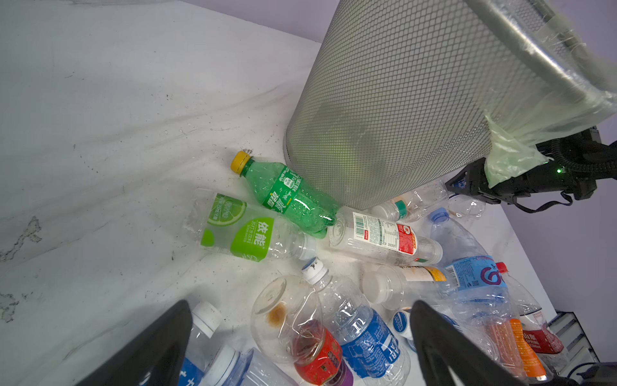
Q1. With the picture turned half a revolution, where would the blue Pocari Sweat bottle at x=480, y=304 lie relative to the gripper, left or right?
Options: left | right
A1. left

Q2. Is the pixel column number of the blue Pocari Sweat bottle at x=480, y=304 higher than that of the image's centre column?
Options: no | yes
A2. yes

Q3. From the camera's view, which side of the gripper is the yellow cap at x=241, y=158 on, right or left?
Options: left | right
A3. left

